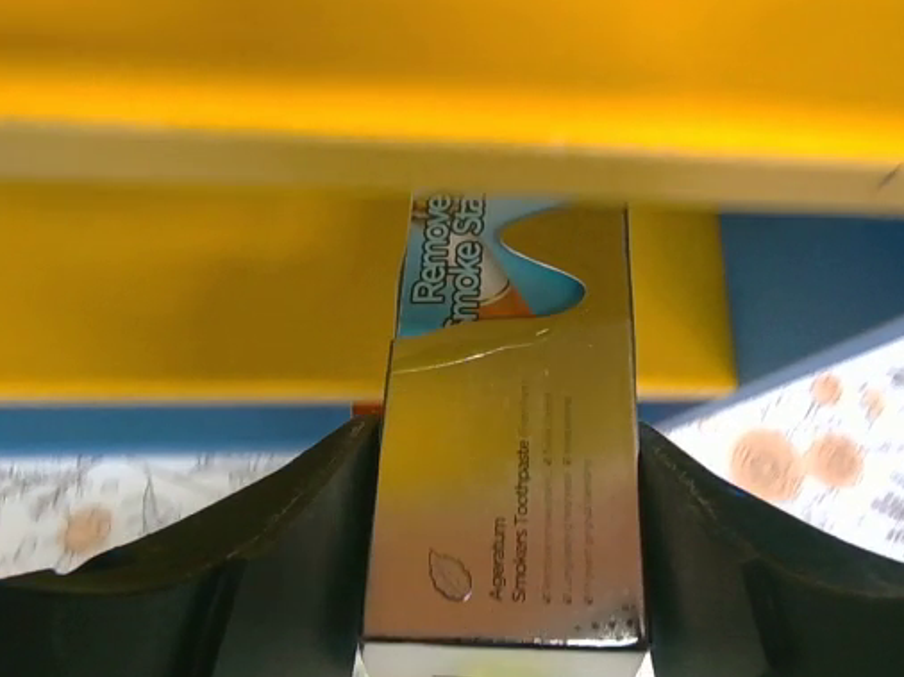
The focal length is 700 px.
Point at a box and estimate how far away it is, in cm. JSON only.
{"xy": [504, 576], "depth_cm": 11.0}
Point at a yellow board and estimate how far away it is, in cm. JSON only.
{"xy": [115, 293], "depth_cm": 19.1}
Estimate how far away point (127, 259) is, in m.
0.194
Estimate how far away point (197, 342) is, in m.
0.191
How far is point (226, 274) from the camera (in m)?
0.197
